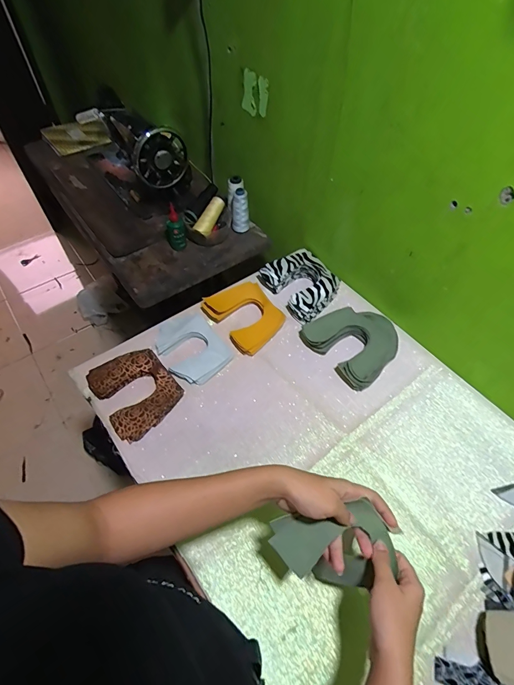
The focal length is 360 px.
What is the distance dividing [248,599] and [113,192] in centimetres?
102.8

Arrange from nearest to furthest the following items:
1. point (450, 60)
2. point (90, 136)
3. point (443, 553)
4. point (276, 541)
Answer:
1. point (276, 541)
2. point (450, 60)
3. point (443, 553)
4. point (90, 136)

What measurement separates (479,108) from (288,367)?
1.639 feet

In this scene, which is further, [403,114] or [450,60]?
[403,114]

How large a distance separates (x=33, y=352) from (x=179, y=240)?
1182 mm

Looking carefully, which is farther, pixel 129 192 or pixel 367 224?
pixel 129 192

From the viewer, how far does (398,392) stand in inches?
27.51

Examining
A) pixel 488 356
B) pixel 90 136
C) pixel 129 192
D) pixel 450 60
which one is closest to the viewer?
pixel 450 60

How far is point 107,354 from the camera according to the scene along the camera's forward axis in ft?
2.386

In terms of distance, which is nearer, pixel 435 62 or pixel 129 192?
pixel 435 62

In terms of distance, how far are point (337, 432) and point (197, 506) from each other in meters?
0.345

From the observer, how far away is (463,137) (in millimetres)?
515

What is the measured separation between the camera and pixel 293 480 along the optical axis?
1.302ft

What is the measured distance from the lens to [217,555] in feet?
1.765

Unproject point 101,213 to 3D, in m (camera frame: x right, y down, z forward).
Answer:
(-0.408, -0.340, 0.942)

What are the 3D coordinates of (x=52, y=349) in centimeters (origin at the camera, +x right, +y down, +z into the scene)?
(-96.3, 3.3, 169.2)

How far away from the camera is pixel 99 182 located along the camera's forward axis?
1.067m

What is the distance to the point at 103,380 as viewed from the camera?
67.2 centimetres

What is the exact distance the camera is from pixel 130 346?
74.3 centimetres

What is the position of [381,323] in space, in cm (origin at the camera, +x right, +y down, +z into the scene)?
(26.0, -3.9, 75.1)

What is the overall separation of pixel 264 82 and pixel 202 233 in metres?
0.357

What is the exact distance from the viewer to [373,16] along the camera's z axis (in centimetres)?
51.9

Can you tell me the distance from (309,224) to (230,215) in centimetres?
22.0
